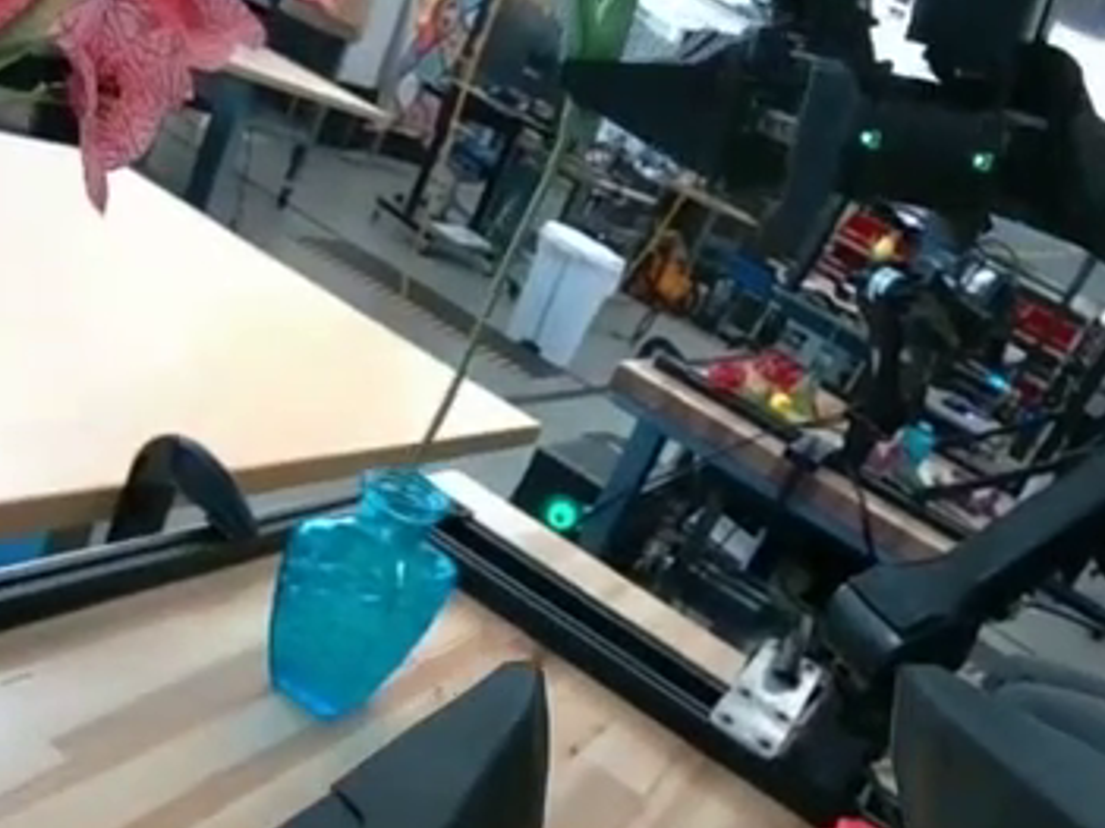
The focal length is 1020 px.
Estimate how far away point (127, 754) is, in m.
0.44
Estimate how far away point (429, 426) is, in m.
0.98
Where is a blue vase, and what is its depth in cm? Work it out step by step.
Location: (363, 577)
Opposite edges: (284, 694), (427, 479)
Size in the image = √((427 − 284)² + (694 − 479)²) = 258 px
Physical size ≈ 13.3 cm
Depth = focal length × physical size / size in the image = 1020 × 13.3 / 258 = 52.6 cm
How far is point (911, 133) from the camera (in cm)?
45.7
